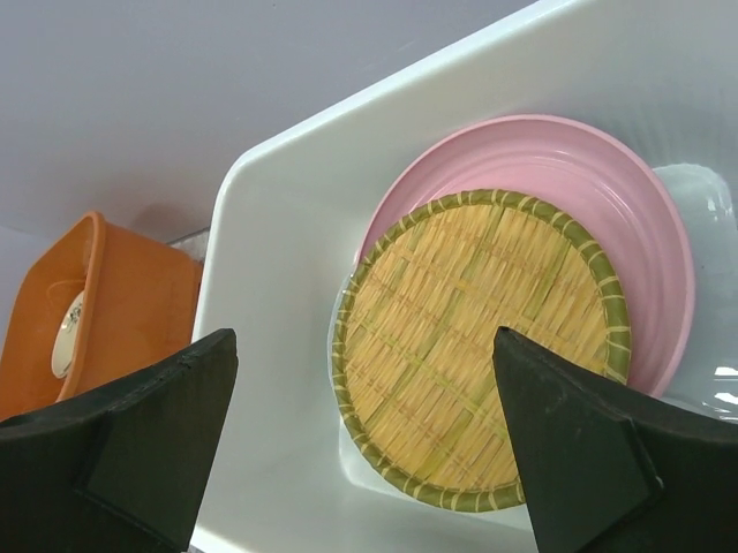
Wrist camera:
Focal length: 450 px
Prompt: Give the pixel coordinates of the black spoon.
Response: I can't see the black spoon here.

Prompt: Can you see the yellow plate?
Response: yes

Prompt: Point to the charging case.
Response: I can't find the charging case in this picture.

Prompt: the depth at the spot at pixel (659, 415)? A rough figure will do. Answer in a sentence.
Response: That's 78mm.

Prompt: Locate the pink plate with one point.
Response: (600, 173)

